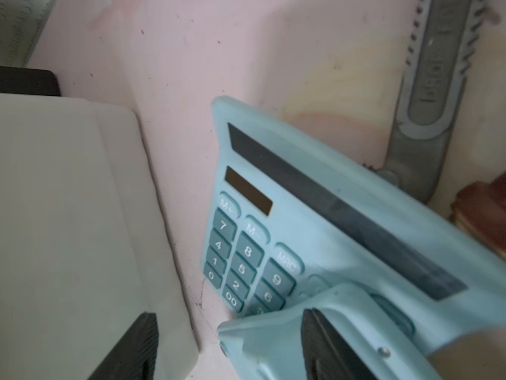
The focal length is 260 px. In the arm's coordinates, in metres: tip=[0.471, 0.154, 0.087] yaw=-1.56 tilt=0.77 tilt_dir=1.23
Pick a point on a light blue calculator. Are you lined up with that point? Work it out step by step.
Light blue calculator: at (328, 254)
Spot straight below the gripper: (290, 272)
Error right in the image: about 0.019 m
Error up in the image: about 0.017 m
Image right, in the arm's axes = (cos(yaw), sin(yaw)) = (cos(-1.56), sin(-1.56)) = (0.011, -1.000)
Image up, in the arm's axes = (-sin(yaw), cos(yaw)) = (1.000, 0.011)
Move = error right * image right + error up * image up = 0.019 * (0.011, -1.000) + 0.017 * (1.000, 0.011) = (0.017, -0.019) m
New position = tip + move = (0.471, 0.154) + (0.017, -0.019) = (0.488, 0.135) m
Length of the move = sqrt(0.017^2 + (-0.019)^2) = 0.025 m
Lined up (within 0.02 m)? 0.025 >= 0.02, so no
